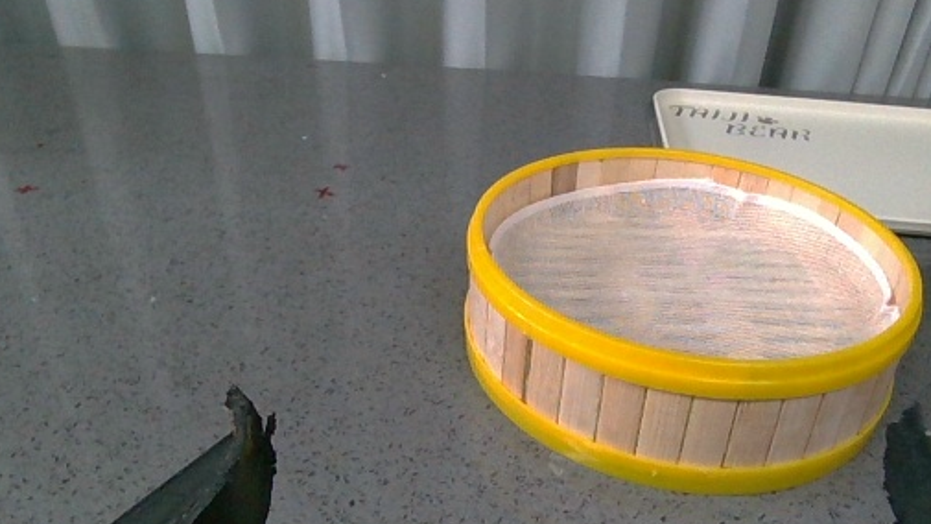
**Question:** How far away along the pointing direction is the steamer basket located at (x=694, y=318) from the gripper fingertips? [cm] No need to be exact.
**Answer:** For the fingertips to be even with the steamer basket located at (x=694, y=318), the arm must advance 23 centimeters.

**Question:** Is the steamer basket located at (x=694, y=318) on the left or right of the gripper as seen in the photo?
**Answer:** Horizontally, the steamer basket located at (x=694, y=318) is offset from the gripper to the right.

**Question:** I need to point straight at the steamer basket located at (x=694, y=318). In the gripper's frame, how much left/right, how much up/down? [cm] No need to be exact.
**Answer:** In the tool frame, pointing the fingers straight at the steamer basket located at (x=694, y=318) calls for a shift of 8 centimeters to the right and 12 centimeters down.

